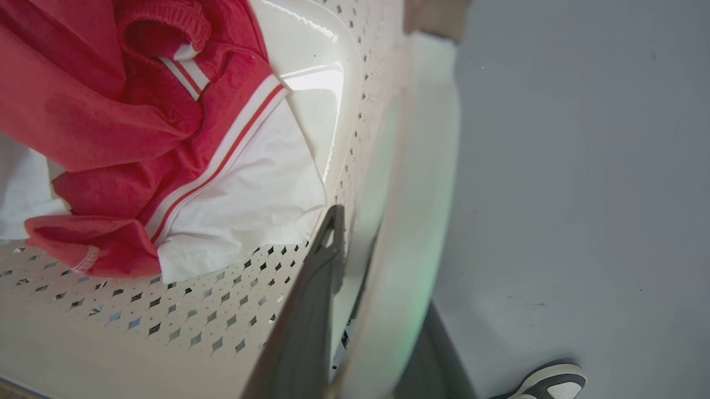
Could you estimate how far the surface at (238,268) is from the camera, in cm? approx. 20.7 cm
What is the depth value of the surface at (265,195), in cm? approx. 21.4 cm
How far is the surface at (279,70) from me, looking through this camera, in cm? approx. 20.0 cm
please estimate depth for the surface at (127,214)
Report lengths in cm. approx. 18.6 cm
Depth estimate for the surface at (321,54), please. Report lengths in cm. approx. 19.5 cm
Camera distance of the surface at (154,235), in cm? approx. 19.5 cm
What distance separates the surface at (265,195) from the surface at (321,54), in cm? approx. 11.3 cm
